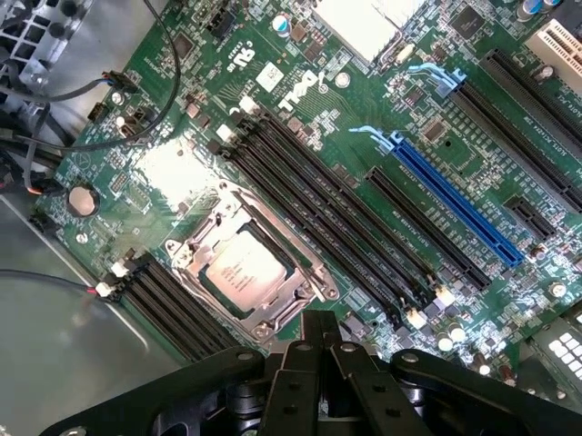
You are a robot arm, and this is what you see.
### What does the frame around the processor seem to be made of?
It seems to be made of shiny, silver-coloured metal.

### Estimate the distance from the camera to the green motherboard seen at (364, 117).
0.198 m

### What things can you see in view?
I can see a green motherboard with a CPU in its socket, black slots, a blue slot, some dark cables, a grey metal surface and my black gripper.

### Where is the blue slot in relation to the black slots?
The blue slot is between black slots on the green board.

